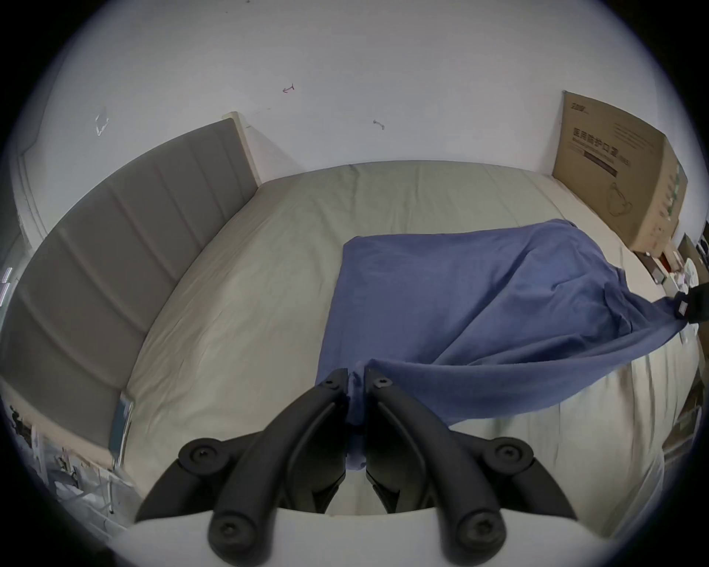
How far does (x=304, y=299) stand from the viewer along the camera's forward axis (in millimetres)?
329

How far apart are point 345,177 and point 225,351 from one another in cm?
66.6

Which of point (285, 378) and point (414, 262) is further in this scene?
point (414, 262)

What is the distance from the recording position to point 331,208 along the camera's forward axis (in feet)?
1.74

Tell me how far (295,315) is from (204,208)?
0.53 metres

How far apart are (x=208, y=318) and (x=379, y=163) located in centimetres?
80.6

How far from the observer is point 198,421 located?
202mm

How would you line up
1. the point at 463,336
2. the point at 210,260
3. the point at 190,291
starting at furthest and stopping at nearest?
1. the point at 210,260
2. the point at 190,291
3. the point at 463,336

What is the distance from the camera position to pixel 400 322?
267mm

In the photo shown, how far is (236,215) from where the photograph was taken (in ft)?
2.12

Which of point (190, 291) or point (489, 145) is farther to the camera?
point (489, 145)

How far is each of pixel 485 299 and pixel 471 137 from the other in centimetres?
82.1

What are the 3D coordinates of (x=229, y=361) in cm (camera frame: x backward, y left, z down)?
(-26.7, 18.8, 11.7)

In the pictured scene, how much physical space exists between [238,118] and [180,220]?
57.4 centimetres

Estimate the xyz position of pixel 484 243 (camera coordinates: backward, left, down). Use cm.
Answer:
(-34.2, -24.4, -7.7)

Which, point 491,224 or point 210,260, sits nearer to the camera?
point 491,224

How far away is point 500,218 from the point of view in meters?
0.41

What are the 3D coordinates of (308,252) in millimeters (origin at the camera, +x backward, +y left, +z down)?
(-411, 93, -64)

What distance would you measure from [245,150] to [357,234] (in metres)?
0.74

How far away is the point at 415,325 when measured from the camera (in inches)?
10.26

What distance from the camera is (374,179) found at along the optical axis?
25.05 inches

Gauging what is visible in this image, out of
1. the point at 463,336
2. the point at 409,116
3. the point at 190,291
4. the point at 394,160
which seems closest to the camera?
the point at 463,336

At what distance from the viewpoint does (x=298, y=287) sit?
1.149 ft
